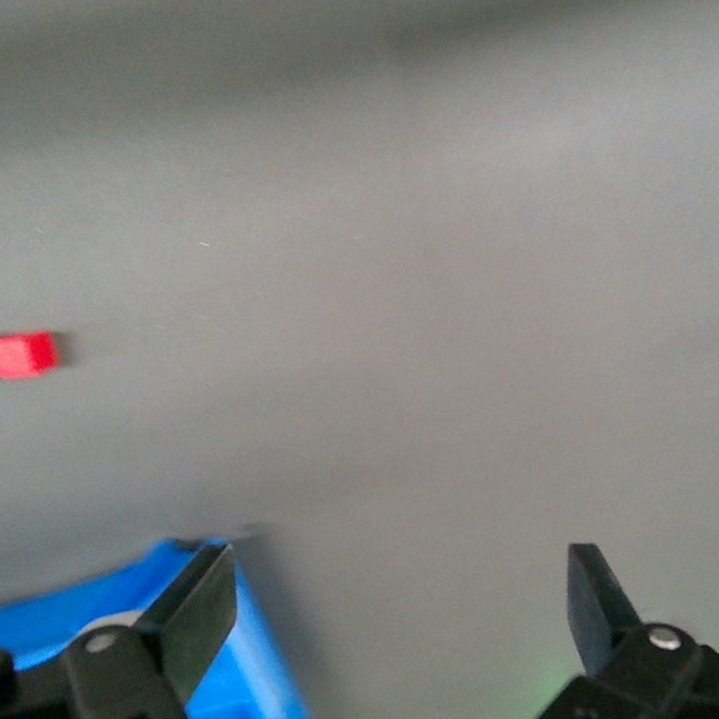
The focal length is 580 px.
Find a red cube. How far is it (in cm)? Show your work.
Location: (15, 355)
Edges: (19, 335), (23, 378)
Size in the image = sqrt((23 - 19)^2 + (378 - 335)^2) = 43 px
Actual size ≈ 4.0 cm
Depth = focal length * actual size / size in the image = 580 * 4.0 / 43 = 54.0 cm
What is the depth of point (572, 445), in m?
0.619
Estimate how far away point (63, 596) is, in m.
0.603
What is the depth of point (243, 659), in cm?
57.8
